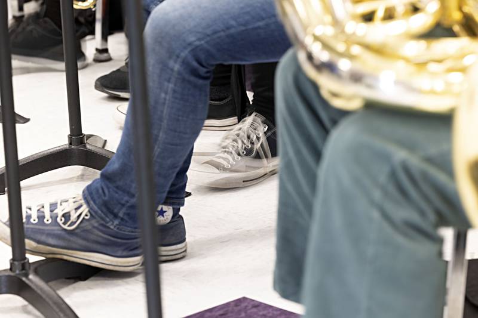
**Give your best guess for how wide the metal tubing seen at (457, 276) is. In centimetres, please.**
2

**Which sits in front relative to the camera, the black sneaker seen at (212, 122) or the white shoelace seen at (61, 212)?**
white shoelace

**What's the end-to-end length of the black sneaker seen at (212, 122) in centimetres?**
29

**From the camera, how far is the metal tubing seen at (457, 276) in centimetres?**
147

